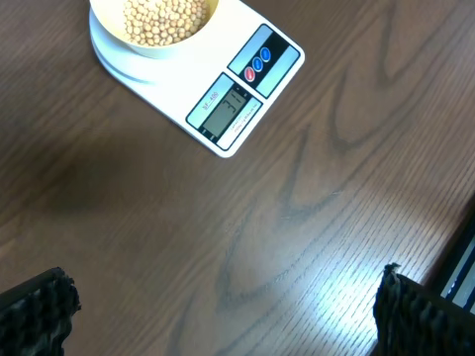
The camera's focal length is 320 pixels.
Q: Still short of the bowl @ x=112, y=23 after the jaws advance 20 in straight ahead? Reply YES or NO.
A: NO
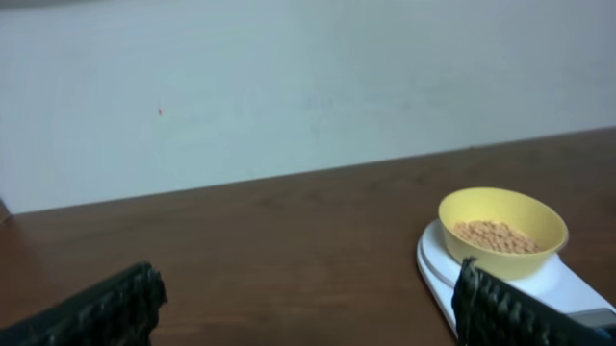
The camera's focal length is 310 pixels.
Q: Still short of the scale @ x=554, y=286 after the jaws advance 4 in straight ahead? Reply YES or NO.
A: YES
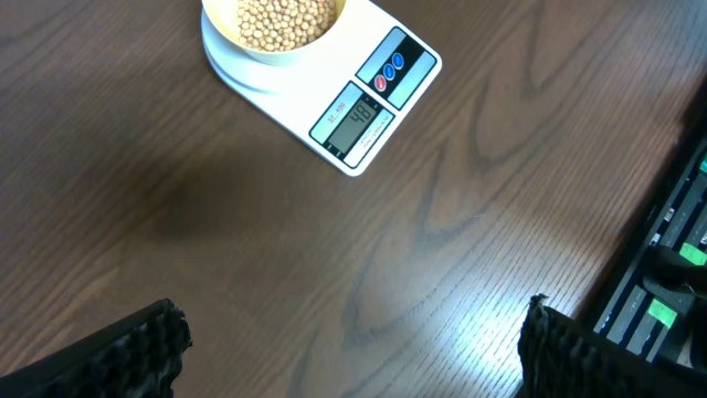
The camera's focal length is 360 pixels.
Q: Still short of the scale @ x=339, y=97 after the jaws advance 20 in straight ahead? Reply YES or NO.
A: NO
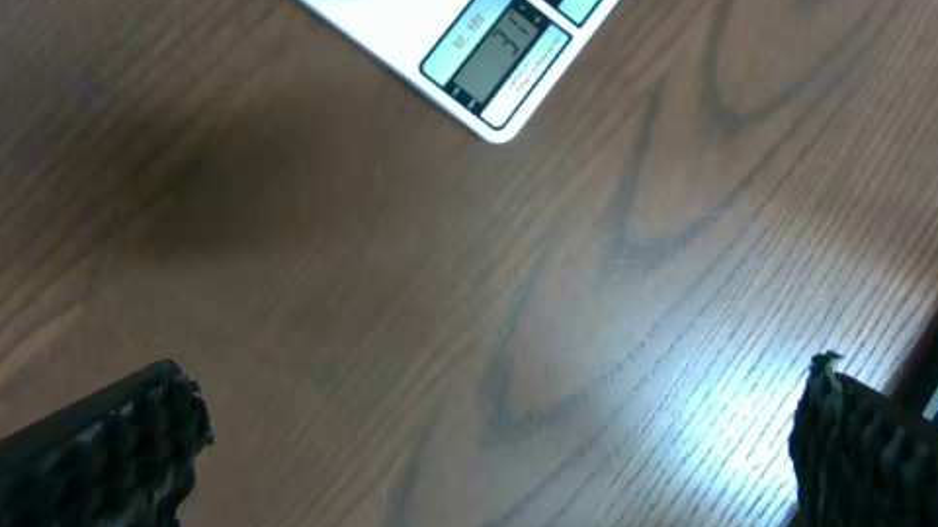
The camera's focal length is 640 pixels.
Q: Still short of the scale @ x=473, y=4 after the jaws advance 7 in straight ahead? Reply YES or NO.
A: YES
